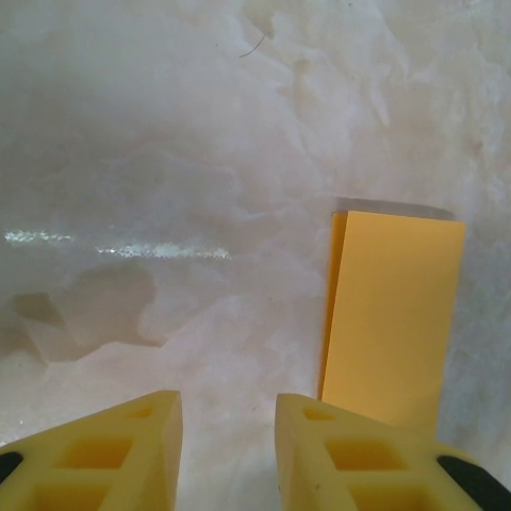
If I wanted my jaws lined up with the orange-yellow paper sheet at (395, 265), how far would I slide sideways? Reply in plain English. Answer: 7.7 cm to the right.
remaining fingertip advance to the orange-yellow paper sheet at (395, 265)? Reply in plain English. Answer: About 10.5 cm along the axis.
